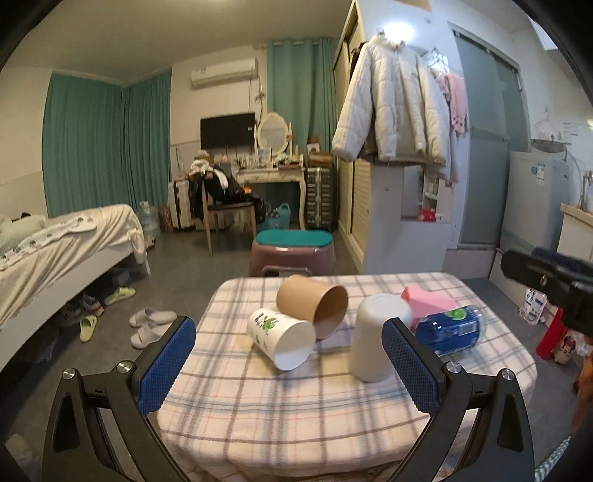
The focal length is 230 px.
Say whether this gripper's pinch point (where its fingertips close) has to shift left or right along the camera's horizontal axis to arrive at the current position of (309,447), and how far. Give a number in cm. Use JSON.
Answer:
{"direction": "right", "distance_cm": 2.2}

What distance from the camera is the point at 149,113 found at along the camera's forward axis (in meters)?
2.463

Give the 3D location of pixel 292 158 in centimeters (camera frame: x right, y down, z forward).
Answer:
(4.8, -106.9, 239.8)

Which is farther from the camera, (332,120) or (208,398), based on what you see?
(332,120)

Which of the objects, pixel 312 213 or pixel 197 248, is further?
pixel 312 213

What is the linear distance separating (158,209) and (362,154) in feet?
8.594

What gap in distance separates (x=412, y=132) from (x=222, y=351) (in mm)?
1192

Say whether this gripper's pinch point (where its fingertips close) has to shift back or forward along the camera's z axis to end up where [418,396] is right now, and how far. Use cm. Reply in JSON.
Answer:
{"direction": "back", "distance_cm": 6.6}

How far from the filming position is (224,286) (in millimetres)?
485

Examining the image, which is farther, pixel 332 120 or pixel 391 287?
pixel 332 120

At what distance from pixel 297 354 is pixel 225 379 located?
0.102 metres

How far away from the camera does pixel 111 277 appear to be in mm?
1416

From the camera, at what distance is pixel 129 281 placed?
1488 millimetres

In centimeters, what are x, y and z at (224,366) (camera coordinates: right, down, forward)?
(-8.8, 15.5, 27.8)

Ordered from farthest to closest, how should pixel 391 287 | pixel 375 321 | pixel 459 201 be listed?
1. pixel 459 201
2. pixel 391 287
3. pixel 375 321

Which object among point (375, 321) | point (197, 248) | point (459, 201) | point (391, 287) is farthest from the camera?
point (197, 248)

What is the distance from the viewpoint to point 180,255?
198.5 cm

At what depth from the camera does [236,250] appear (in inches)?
81.47

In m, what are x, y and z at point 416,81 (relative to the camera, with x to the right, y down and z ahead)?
(0.678, -0.909, 0.795)

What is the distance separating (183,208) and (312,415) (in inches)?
108.59

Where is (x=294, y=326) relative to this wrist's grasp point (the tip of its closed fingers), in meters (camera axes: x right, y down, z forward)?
(0.008, 0.052, 0.135)

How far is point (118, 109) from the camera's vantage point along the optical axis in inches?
89.49

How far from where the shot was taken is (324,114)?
233.2 cm

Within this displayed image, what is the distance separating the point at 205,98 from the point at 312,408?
3265 mm

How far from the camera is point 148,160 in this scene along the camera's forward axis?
274.1 cm

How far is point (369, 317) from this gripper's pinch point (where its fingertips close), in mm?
139

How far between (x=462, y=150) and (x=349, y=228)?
124.5 centimetres
